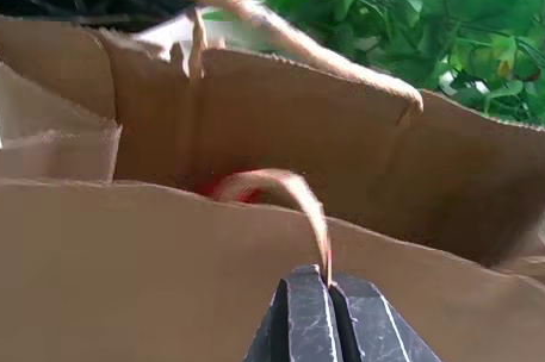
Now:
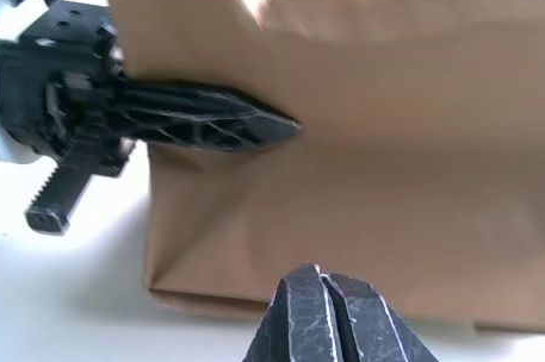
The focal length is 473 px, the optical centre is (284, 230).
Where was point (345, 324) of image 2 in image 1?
on the gripper
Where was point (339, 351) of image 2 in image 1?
on the gripper
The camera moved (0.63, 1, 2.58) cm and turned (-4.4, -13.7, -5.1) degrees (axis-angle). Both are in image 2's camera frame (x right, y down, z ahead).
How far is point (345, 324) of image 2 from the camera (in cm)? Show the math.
In image 1: it moves with the camera, so can't triangulate
Depth ≈ 7.2 cm
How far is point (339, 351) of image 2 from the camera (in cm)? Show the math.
In image 1: it moves with the camera, so can't triangulate
Depth ≈ 6.8 cm
